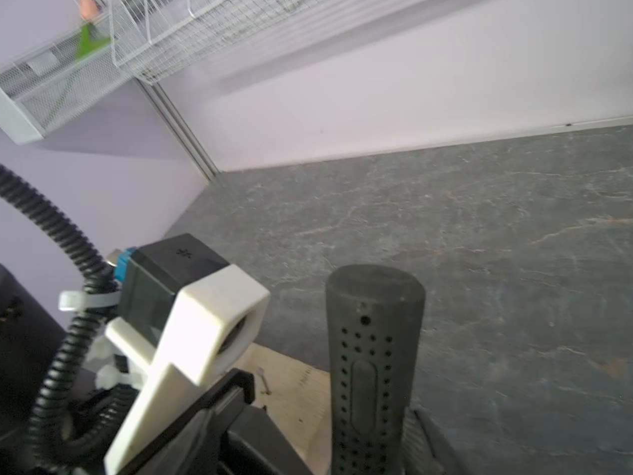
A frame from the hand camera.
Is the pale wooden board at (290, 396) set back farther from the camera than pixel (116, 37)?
no
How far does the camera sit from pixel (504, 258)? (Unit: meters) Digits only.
0.364
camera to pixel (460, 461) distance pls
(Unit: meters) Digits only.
0.075
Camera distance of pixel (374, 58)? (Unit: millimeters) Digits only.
546
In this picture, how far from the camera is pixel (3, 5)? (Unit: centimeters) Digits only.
59.6
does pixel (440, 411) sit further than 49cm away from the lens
no
